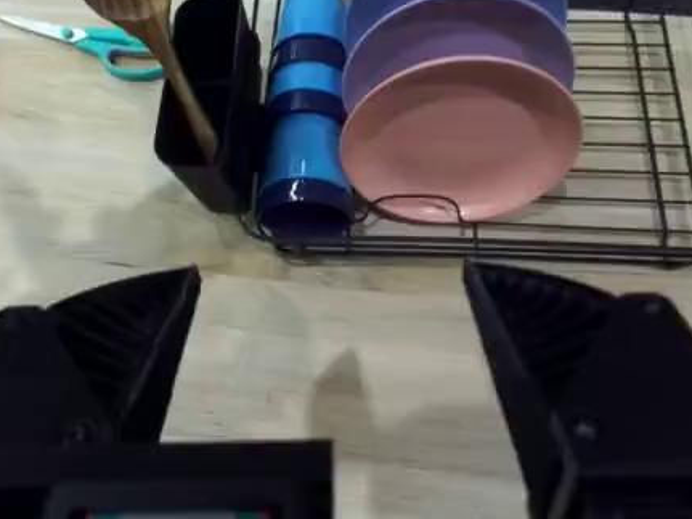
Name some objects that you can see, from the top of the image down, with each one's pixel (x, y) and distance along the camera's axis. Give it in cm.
blue cup: [304, 85], 47.5 cm
pink plate: [490, 135], 44.4 cm
blue cup: [305, 192], 44.0 cm

